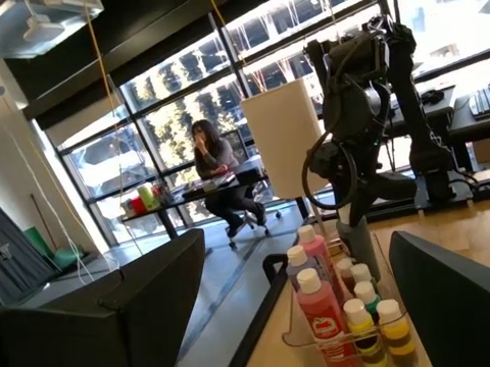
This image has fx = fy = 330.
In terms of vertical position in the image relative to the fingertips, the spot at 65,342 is further down.
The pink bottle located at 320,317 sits 0.364 metres from the gripper's fingertips.
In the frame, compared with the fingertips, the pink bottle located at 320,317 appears lower.
